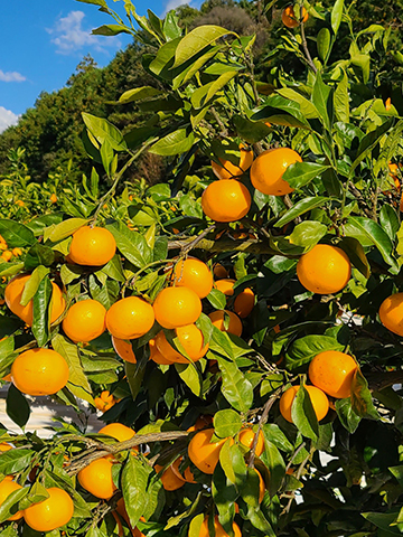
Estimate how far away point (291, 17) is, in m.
0.806
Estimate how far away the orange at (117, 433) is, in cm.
63.2
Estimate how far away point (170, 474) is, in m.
0.652
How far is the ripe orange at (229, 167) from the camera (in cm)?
56.7
